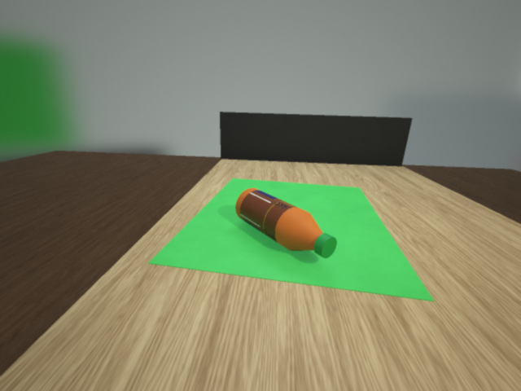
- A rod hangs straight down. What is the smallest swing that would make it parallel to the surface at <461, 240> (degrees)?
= 90
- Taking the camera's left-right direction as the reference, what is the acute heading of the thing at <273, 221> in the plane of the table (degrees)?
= 53
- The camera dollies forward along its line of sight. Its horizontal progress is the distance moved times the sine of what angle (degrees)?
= 70
